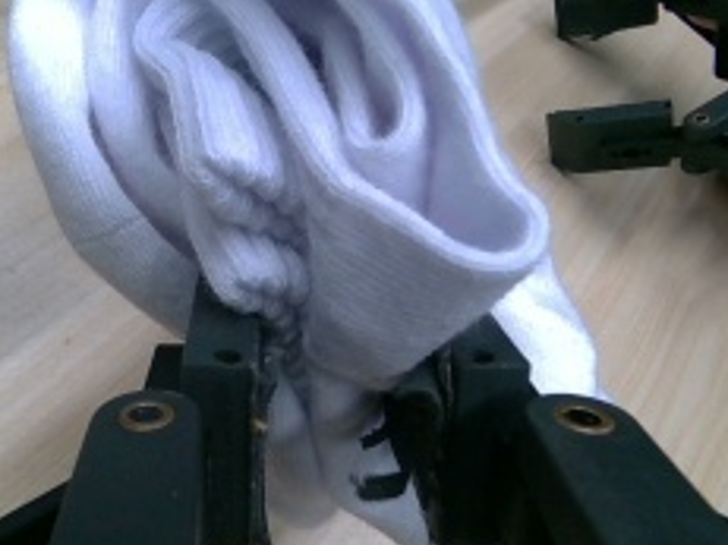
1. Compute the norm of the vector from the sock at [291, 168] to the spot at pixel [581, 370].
2.1 in
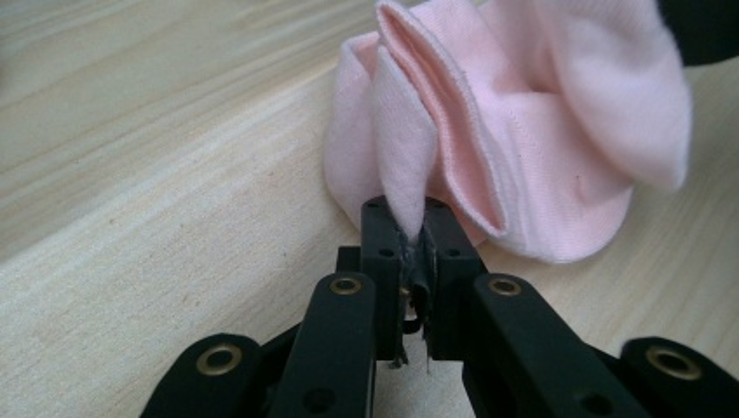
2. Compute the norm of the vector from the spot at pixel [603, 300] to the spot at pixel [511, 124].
2.7 in
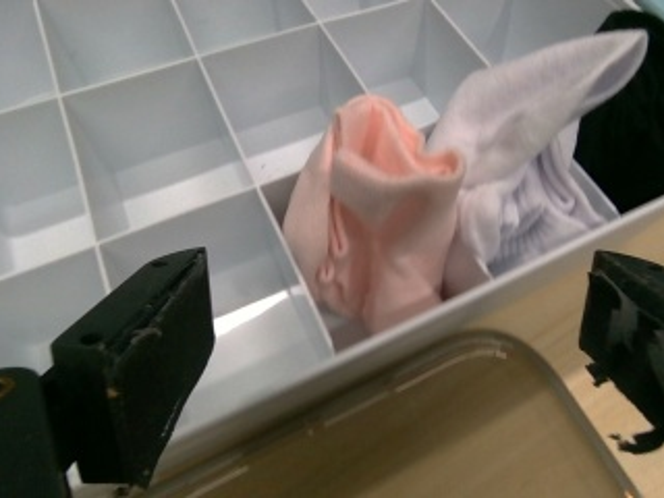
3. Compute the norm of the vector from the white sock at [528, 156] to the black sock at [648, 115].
2.5 in
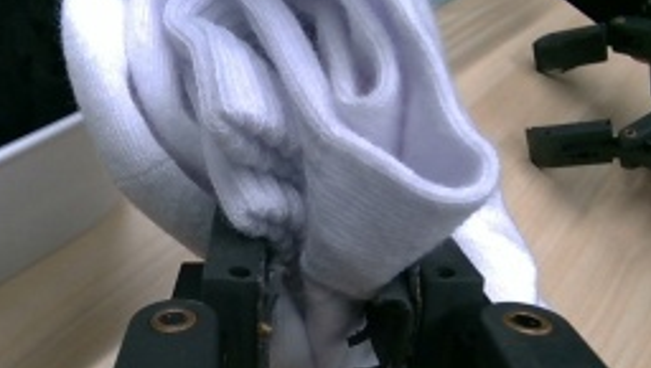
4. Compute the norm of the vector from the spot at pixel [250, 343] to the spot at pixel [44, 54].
4.5 in
